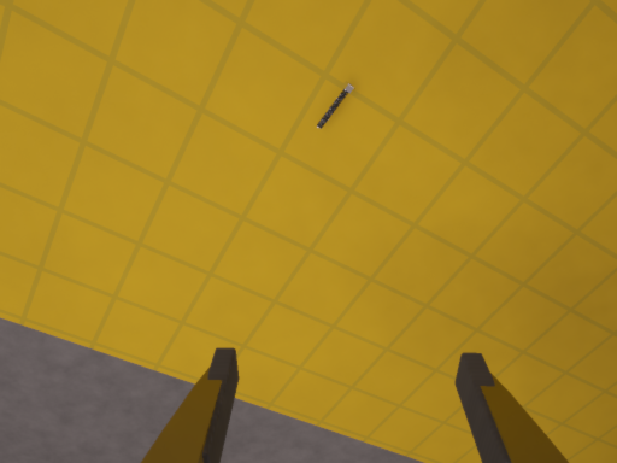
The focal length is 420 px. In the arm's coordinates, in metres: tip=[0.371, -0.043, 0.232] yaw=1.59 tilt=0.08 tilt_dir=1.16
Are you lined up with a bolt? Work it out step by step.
Bolt: at (336, 104)
Spot straight below the gripper: (321, 203)
Error right in the picture ≈ 0.007 m
Error up in the picture ≈ 0.064 m
Picture right, in the arm's axes = (cos(yaw), sin(yaw)) = (cos(1.59), sin(1.59)) = (-0.019, 1.000)
Picture up, in the arm's axes = (-sin(yaw), cos(yaw)) = (-1.000, -0.019)
Move = error right × picture right + error up × picture up = 0.007 × (-0.019, 1.000) + 0.064 × (-1.000, -0.019) = (-0.064, 0.006) m
Target = tip + move = (0.371, -0.043) + (-0.064, 0.006) = (0.307, -0.037) m
Length of the move = √((-0.064)² + 0.006²) = 0.064 m
Lined up (within 0.02 m)? 0.064 ≥ 0.02, so no
